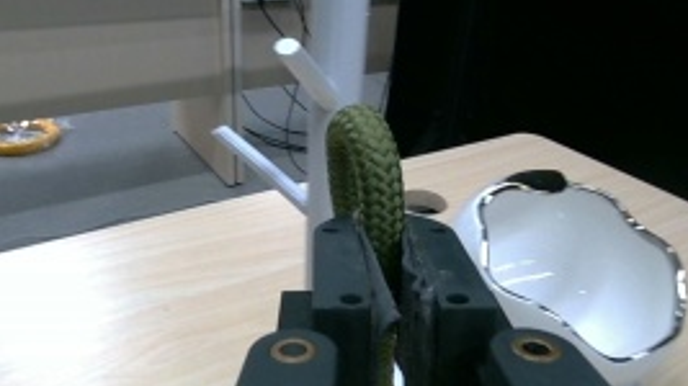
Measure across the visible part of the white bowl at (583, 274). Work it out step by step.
Actual span ≈ 12.6 cm
Edges: (471, 199), (674, 336)
Span in pixels = sqrt((674 - 471)^2 + (336 - 199)^2) = 245 px
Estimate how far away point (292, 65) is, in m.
0.16
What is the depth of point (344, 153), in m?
0.12
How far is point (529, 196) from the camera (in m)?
0.33
